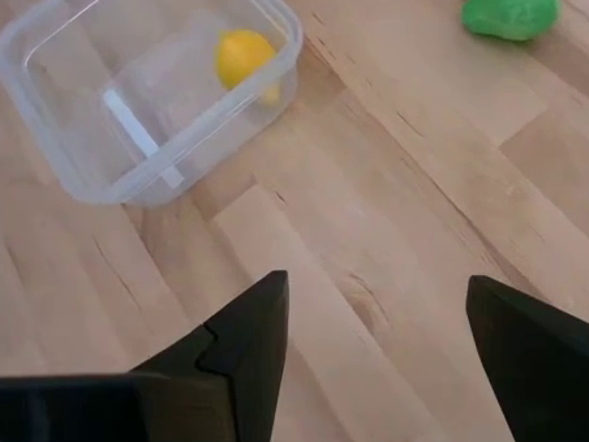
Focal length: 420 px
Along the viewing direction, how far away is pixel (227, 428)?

about 2.4 in

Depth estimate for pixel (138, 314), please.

about 11.8 in

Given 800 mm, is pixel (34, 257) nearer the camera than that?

yes

